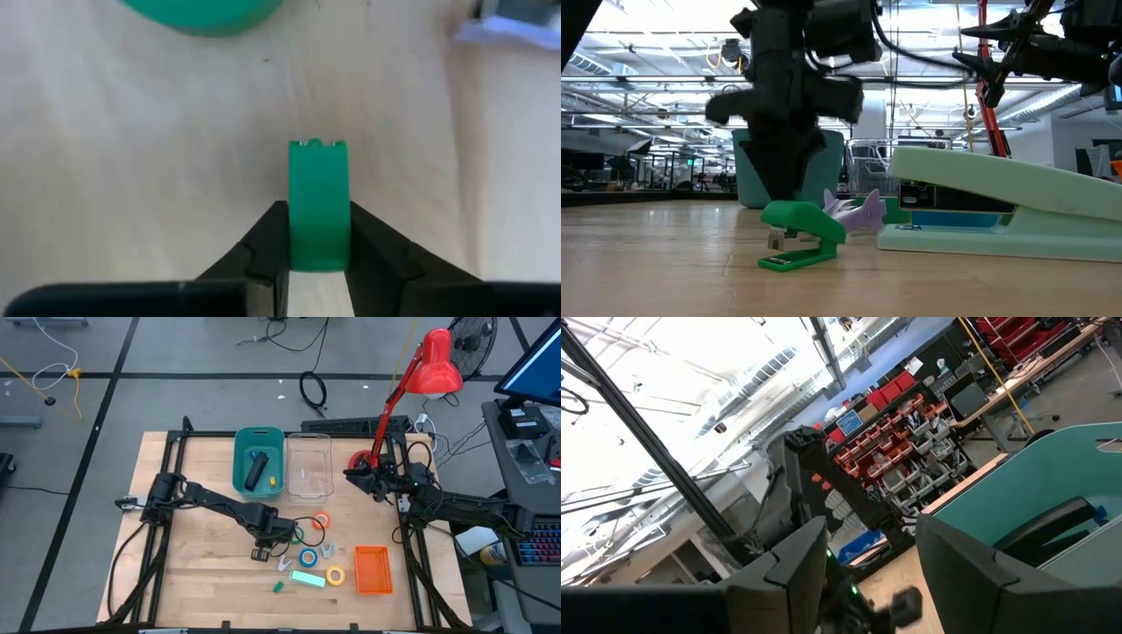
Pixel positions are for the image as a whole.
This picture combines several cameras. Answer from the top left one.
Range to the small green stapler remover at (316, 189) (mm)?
~84 millimeters

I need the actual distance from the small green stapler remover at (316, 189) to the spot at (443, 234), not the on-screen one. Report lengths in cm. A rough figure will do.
~6 centimeters

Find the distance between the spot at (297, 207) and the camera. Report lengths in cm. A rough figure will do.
~8 centimeters

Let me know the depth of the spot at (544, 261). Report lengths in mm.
~120 millimeters

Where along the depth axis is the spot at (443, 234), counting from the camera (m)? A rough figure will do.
~0.12 meters

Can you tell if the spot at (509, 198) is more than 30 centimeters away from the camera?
Nope

